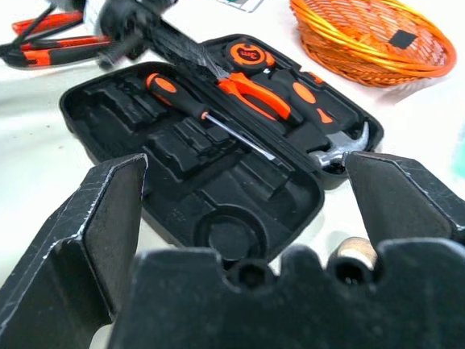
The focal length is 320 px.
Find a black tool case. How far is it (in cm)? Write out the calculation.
Position in the image: (214, 193)
Endpoints: (60, 105), (315, 214)
Size in the image = sqrt((315 - 60)^2 + (214 - 105)^2) = 277 px
Actual size ≈ 23.7 cm
Depth = focal length * actual size / size in the image = 320 * 23.7 / 277 = 27.4 cm
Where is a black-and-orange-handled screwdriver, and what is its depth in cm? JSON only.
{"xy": [162, 87], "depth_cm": 32.8}
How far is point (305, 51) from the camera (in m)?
0.496
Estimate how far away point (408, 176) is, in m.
0.072
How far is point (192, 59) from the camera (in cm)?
30.1
